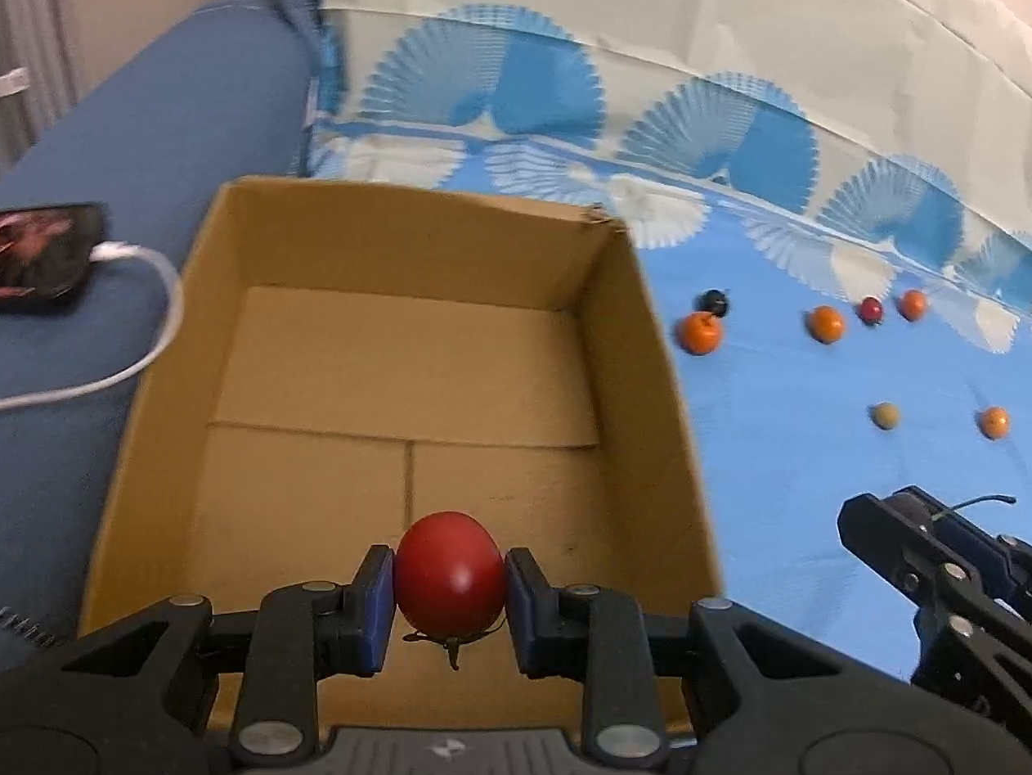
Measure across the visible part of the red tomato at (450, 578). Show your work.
True span: about 3.0 cm
Edges: (450, 511), (450, 637)
Span in pixels = 637 - 511 = 126 px
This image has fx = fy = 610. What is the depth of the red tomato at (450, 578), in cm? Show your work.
Depth = focal length * true span / span in pixels = 610 * 3.0 / 126 = 14.5 cm
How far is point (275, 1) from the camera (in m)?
0.553
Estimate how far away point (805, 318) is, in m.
0.574
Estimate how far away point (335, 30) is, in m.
0.554
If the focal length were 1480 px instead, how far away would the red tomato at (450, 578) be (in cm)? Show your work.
Depth = focal length * true span / span in pixels = 1480 * 3.0 / 126 = 35.2 cm
